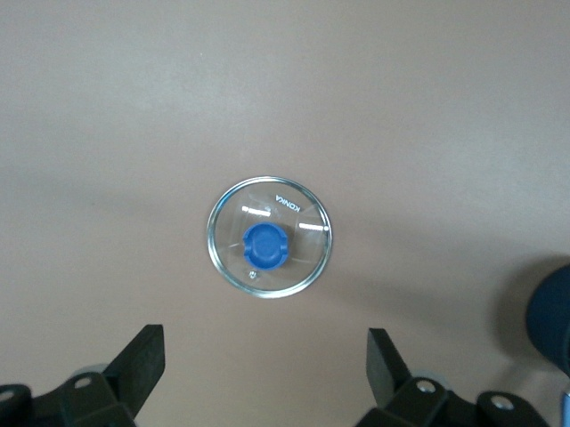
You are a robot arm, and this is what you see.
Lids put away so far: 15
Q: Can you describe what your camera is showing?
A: A round clear lid with a blue knob lies on a plain beige surface, with two black gripper fingers at the bottom and part of a dark blue object at the right edge.
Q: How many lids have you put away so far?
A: I have put away 15 lids so far.
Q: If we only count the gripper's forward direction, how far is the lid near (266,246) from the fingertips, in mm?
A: Estimated 270 mm.
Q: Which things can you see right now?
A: A clear lid, black gripper fingers, a dark blue object
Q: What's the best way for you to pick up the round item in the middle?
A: Grip it by the central knob
